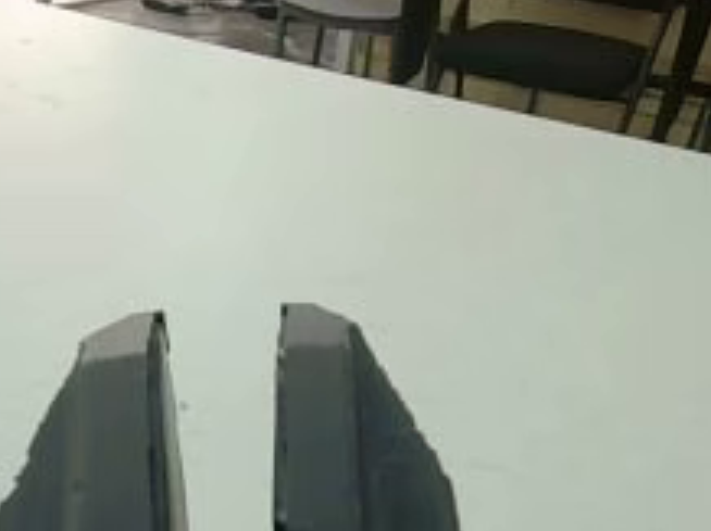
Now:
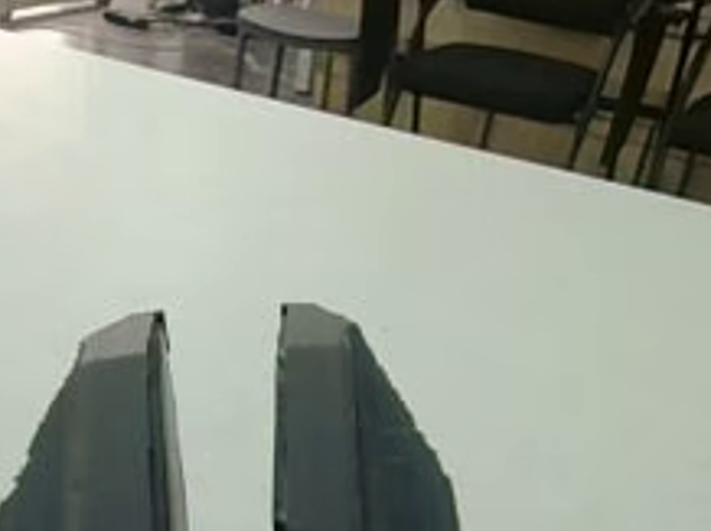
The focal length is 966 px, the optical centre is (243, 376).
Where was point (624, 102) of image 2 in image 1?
[674, 79]
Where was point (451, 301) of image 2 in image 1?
[504, 268]
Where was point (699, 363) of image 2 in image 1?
out of view
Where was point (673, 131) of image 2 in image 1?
out of view
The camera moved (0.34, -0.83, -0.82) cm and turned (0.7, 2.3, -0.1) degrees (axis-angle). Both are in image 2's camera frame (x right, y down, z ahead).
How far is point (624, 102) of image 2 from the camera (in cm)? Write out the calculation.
In image 1: (674, 79)
Lens distortion: small
Corrected for the turn = (674, 79) rotated by (-0.7, -2.3, 0.1) degrees = (627, 97)
Disparity in y = 97 - 102 = -5 px, too small to triangulate
Estimated depth: about 242.3 cm
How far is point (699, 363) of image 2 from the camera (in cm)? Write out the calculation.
In image 1: out of view, so can't triangulate
Estimated depth: about 42.2 cm
